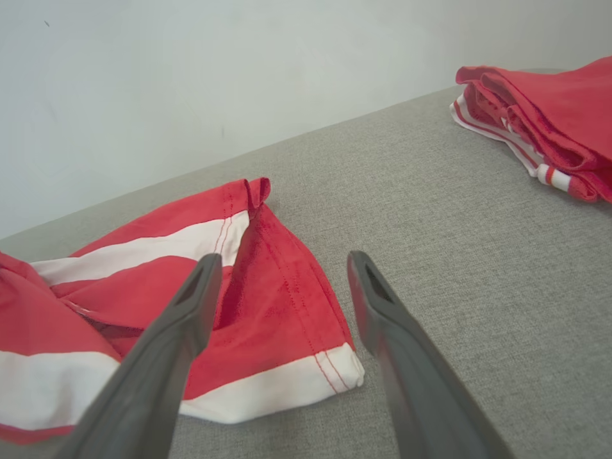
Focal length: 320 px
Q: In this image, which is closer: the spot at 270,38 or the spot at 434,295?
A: the spot at 434,295
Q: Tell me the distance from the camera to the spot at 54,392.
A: 143 mm
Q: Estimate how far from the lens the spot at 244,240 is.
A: 207 mm
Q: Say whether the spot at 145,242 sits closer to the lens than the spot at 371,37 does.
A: yes
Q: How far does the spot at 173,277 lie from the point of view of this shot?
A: 178 mm
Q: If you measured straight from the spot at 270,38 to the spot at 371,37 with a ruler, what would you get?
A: 164 mm
